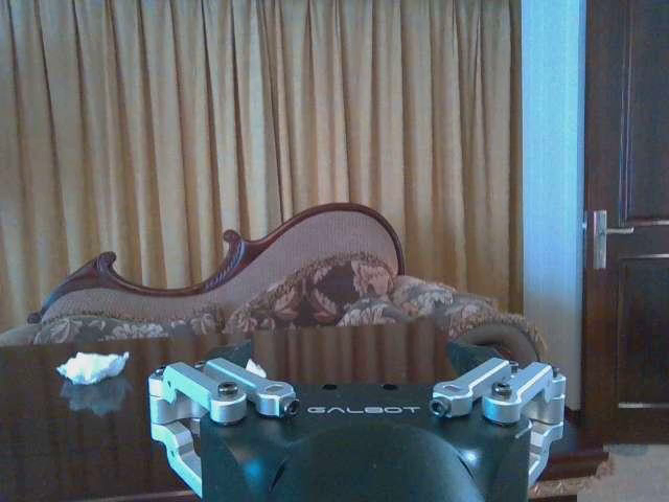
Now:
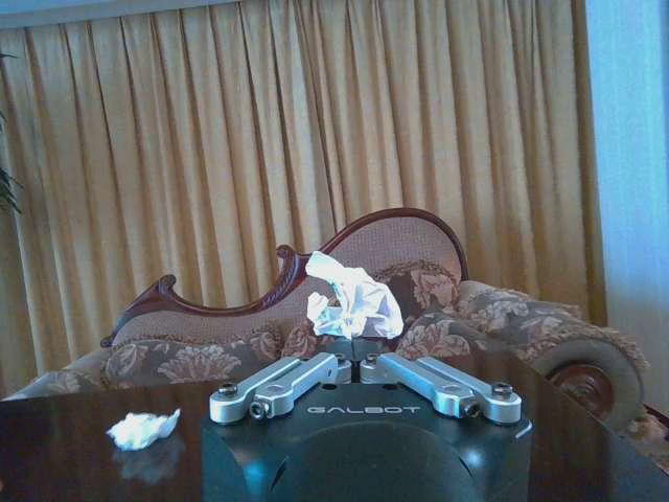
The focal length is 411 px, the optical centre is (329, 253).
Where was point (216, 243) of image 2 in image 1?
[160, 225]
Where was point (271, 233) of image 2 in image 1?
[218, 219]
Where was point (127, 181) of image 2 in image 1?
[67, 154]
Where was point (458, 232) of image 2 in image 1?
[397, 229]
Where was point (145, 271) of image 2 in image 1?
[82, 247]
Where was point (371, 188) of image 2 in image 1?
[320, 183]
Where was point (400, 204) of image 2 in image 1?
[346, 199]
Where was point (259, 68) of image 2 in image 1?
[217, 54]
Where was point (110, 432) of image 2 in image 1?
[60, 368]
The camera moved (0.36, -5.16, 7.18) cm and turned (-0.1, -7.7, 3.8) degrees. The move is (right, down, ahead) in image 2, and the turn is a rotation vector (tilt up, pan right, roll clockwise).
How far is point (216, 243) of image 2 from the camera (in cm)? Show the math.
In image 1: (160, 225)
Lens distortion: small
Without the rotation = (160, 225) rotated by (0.1, 7.7, -3.8) degrees = (220, 235)
Shift in y = 235 − 243 = -8 px, too small to triangulate
Depth ≈ 241.6 cm
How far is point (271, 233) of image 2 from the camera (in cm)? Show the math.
In image 1: (218, 219)
Lens distortion: small
Without the rotation = (218, 219) rotated by (0.1, 7.7, -3.8) degrees = (274, 225)
Shift in y = 225 − 233 = -8 px, too small to triangulate
Depth ≈ 240.1 cm
